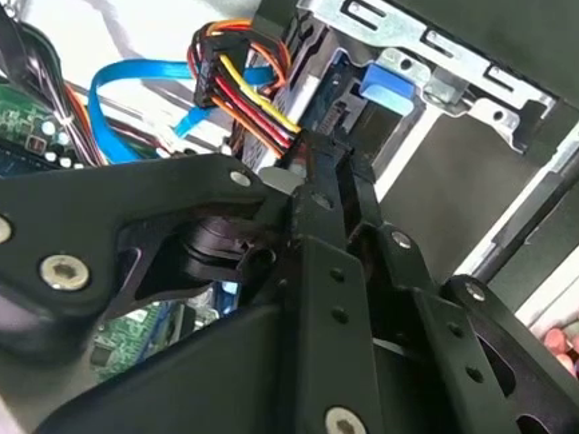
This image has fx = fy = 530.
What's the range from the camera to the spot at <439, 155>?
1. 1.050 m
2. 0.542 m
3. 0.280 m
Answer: 3
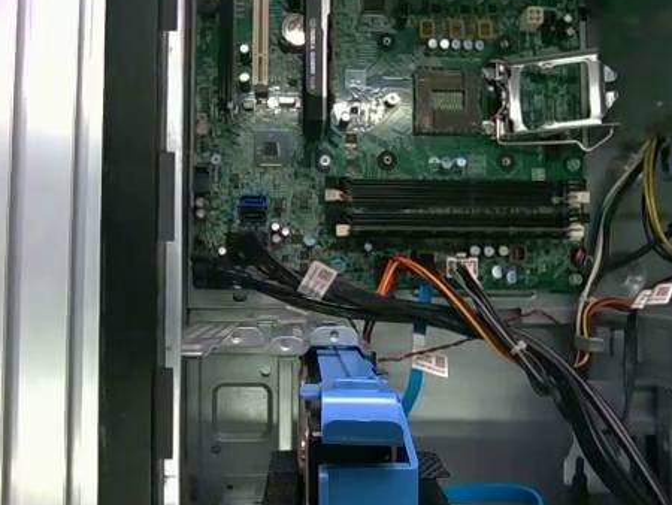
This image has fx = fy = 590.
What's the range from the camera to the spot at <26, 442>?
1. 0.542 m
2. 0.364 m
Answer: 2
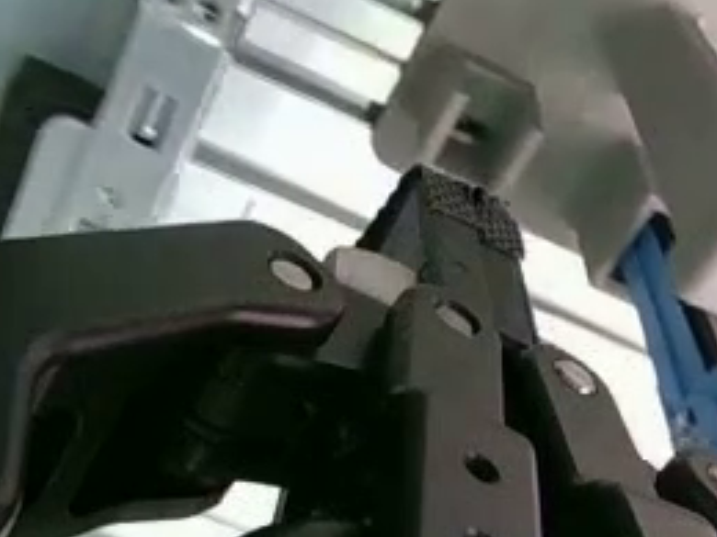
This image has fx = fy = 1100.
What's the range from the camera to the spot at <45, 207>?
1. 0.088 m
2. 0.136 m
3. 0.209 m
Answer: 3
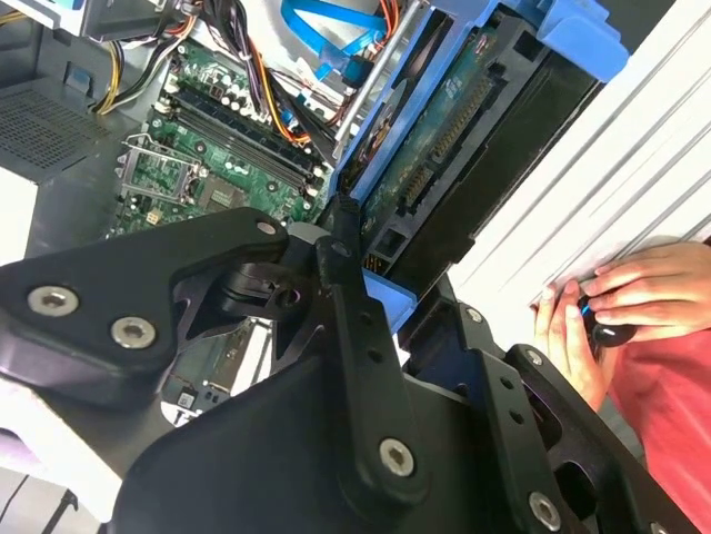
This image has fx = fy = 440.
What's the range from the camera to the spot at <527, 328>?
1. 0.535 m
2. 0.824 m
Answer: 1
